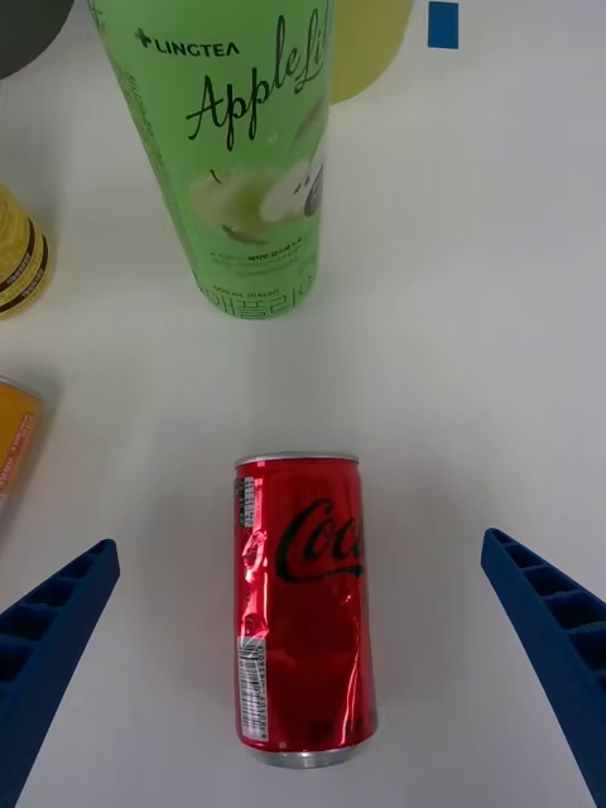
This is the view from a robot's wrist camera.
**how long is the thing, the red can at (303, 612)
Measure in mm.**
It comes to about 101 mm.

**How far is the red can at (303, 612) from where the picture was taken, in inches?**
The camera is 6.6 in from the red can at (303, 612).

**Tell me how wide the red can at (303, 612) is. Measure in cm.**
Something like 4.9 cm.

